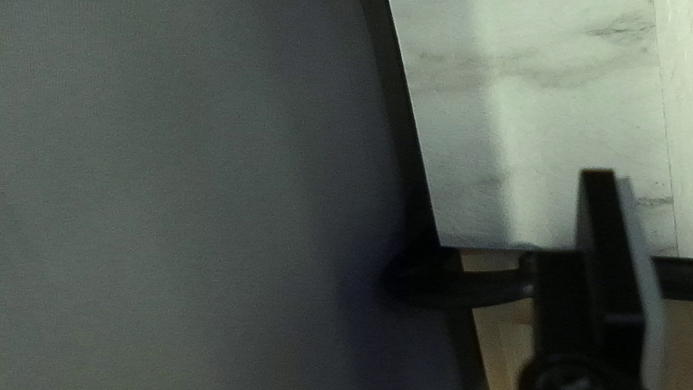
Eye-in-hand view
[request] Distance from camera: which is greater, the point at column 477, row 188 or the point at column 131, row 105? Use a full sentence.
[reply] Depth comparison of the point at column 477, row 188 and the point at column 131, row 105: the farther is the point at column 477, row 188.
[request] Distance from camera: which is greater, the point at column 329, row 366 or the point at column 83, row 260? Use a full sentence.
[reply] Depth comparison of the point at column 329, row 366 and the point at column 83, row 260: the farther is the point at column 329, row 366.
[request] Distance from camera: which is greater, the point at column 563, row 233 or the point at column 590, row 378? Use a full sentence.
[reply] Depth comparison of the point at column 563, row 233 and the point at column 590, row 378: the farther is the point at column 563, row 233.
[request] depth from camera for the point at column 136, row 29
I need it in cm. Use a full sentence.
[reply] The distance between the lens and the point at column 136, row 29 is 42.2 cm.
